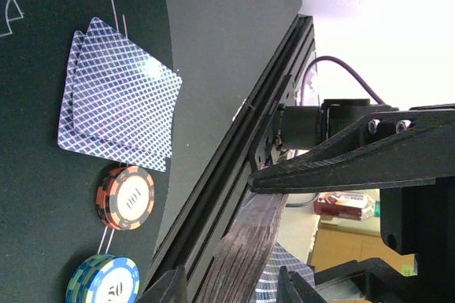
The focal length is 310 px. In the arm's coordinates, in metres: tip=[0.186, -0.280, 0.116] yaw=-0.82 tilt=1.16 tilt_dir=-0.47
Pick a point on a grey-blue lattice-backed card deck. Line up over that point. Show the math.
Grey-blue lattice-backed card deck: pixel (124, 90)
Going straight down, the gripper lands at: (22, 238)
Error right in the image ≈ 0.063 m
Error up in the image ≈ 0.075 m
Image right, in the arm's axes = (cos(yaw), sin(yaw)) = (cos(-0.82), sin(-0.82)) = (0.682, -0.731)
Image up, in the arm's axes = (-sin(yaw), cos(yaw)) = (0.731, 0.682)
Move = error right × image right + error up × image up = 0.063 × (0.682, -0.731) + 0.075 × (0.731, 0.682) = (0.098, 0.005) m
Target = tip + move = (0.186, -0.280) + (0.098, 0.005) = (0.284, -0.275) m
Distance to move = √(0.098² + 0.005²) = 0.098 m
Already lined up (within 0.02 m)? 0.098 ≥ 0.02, so no
